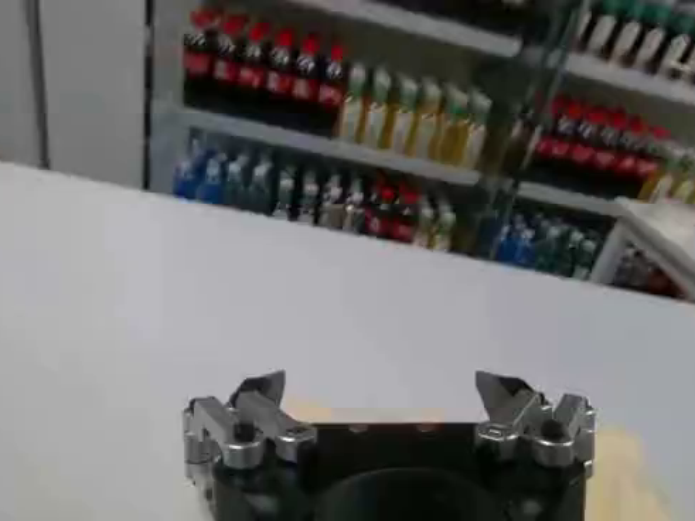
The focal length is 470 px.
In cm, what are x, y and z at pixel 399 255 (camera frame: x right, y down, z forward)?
(6.8, -0.6, 60.6)

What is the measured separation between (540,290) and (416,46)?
3.852ft

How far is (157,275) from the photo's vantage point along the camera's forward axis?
0.452m

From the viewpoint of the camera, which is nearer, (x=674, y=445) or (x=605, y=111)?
(x=674, y=445)

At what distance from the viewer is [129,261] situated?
463 millimetres

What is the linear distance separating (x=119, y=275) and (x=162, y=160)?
0.960 metres

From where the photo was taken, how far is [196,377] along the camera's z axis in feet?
1.143

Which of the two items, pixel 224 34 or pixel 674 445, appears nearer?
pixel 674 445

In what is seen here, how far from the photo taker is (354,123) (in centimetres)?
130.8

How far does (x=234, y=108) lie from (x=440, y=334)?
104.0cm

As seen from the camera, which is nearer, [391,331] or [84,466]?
[84,466]

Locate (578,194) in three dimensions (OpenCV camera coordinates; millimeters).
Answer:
(686, -195, 1375)

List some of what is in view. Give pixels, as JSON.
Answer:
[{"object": "garment", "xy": [623, 462]}]

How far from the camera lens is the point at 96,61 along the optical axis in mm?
1755

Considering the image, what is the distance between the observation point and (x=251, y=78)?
1243 mm

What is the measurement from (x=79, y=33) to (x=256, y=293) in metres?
1.759

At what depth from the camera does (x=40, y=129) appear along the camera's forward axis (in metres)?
1.860

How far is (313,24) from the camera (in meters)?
1.466
